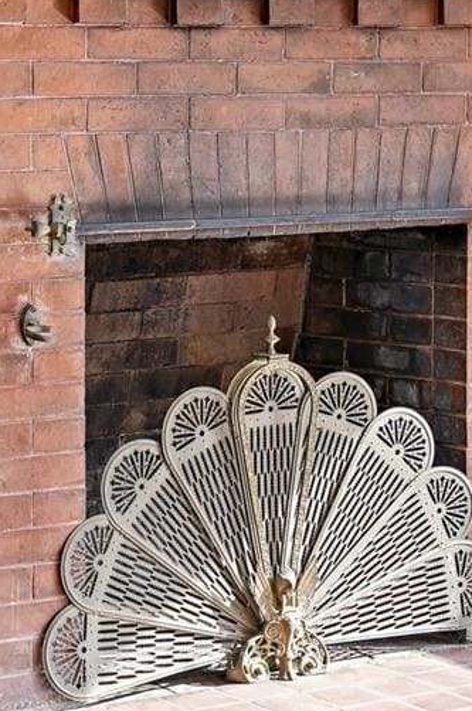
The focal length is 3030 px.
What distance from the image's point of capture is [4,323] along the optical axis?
6.93m

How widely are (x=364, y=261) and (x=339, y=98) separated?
0.86 meters

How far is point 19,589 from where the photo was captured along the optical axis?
7.05m

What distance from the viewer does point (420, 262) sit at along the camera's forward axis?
8083mm

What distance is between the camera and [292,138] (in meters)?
7.43

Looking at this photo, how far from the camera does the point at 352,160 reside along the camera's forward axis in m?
7.57

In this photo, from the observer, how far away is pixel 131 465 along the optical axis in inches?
285

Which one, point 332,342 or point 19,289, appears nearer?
point 19,289

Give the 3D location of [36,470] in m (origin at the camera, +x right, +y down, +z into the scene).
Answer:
(-0.46, 0.27, 7.04)

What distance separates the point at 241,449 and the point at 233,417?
0.09m

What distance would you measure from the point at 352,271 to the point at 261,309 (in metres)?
0.27

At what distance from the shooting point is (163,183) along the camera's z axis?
717 centimetres

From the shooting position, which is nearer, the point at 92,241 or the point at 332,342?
the point at 92,241

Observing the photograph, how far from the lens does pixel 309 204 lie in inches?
295

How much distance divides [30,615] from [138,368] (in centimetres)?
110

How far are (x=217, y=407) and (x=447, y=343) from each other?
34.9 inches

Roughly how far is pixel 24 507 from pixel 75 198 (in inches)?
28.6

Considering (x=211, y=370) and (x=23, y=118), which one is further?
(x=211, y=370)

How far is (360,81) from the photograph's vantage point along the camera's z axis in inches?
297

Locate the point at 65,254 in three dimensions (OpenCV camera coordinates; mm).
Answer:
(-394, -235, 7000)

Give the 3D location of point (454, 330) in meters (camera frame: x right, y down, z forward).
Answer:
(0.58, -0.07, 7.98)
